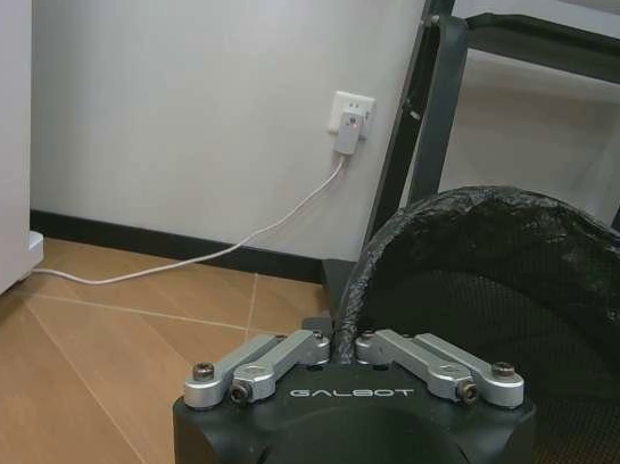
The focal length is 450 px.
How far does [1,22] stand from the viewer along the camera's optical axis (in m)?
0.554

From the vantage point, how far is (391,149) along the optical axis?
818 millimetres

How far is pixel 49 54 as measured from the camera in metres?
0.865

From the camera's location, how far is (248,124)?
924 mm

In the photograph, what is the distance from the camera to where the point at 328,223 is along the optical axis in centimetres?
100.3

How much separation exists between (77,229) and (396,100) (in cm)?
73.7

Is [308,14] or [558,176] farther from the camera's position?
[558,176]

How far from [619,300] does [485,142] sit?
768 millimetres

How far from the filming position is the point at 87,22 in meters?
0.846

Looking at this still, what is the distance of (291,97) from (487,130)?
0.419m

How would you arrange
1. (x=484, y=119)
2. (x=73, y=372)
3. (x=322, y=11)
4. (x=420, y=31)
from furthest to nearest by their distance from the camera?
(x=484, y=119), (x=322, y=11), (x=420, y=31), (x=73, y=372)

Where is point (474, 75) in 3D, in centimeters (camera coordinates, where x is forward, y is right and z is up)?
(89.9, 33.5, 31.9)

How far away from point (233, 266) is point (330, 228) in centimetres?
23.6

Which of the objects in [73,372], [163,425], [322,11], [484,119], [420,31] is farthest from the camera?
[484,119]

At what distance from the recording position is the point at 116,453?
530 mm

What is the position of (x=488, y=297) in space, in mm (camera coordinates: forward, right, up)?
(270, 108, -39)

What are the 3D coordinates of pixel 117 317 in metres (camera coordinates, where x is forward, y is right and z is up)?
(0.773, -0.330, -0.147)

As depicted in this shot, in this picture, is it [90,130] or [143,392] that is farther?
[90,130]

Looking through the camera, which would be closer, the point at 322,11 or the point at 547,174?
the point at 322,11

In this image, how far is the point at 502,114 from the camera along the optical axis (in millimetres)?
929

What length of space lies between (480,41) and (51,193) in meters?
0.901

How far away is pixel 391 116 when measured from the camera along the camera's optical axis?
3.039ft

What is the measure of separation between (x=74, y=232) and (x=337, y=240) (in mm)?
579
